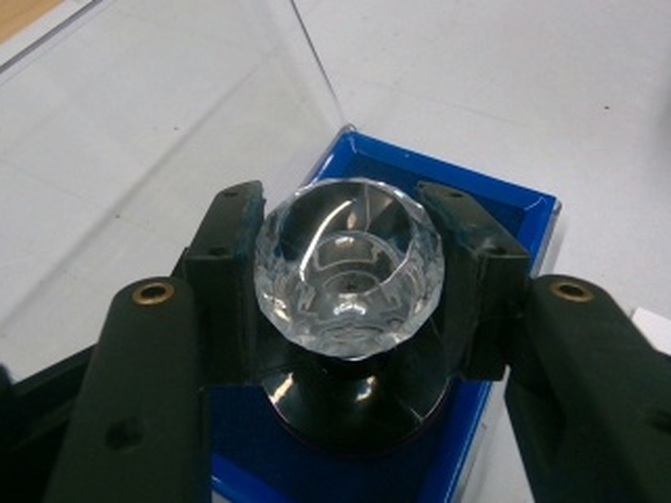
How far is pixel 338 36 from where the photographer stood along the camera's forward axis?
246 millimetres

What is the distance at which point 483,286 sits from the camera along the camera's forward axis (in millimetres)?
81

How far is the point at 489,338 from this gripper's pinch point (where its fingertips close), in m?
0.041

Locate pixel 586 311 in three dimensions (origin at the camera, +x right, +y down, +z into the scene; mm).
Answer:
(40, 9, 73)

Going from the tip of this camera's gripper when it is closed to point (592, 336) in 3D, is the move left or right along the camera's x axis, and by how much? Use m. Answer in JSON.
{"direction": "right", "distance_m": 0.037}

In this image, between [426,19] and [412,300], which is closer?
[412,300]

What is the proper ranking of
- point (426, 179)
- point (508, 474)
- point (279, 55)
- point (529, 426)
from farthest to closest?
point (279, 55) > point (426, 179) > point (508, 474) > point (529, 426)

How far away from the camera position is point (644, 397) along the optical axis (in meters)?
0.057

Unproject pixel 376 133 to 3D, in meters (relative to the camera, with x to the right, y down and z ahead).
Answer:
(0.018, -0.053, 0.205)

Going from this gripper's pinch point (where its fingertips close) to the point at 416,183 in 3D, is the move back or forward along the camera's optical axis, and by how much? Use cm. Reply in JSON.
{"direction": "forward", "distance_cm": 6.2}

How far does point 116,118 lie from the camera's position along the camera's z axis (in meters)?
0.217

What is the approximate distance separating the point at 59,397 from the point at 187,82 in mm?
198

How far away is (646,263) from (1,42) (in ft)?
1.220

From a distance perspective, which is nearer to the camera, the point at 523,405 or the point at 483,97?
the point at 523,405

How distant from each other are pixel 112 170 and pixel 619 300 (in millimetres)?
207

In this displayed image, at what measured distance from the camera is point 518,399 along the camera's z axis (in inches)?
3.11

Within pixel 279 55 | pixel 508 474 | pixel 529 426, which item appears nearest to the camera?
pixel 529 426

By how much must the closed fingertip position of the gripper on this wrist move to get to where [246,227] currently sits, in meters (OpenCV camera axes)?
(-0.018, 0.000, -0.018)

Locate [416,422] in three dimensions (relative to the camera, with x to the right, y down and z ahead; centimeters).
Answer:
(1.9, 4.1, 10.9)

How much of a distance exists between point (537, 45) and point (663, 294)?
144 mm

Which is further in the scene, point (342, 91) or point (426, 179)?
point (342, 91)

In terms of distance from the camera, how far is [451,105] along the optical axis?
0.213 metres

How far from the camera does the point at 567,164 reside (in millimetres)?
191

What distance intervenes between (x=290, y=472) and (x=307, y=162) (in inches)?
4.91

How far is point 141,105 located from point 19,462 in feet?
0.653

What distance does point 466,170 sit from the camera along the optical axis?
0.558 feet

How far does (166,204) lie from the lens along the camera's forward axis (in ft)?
0.613
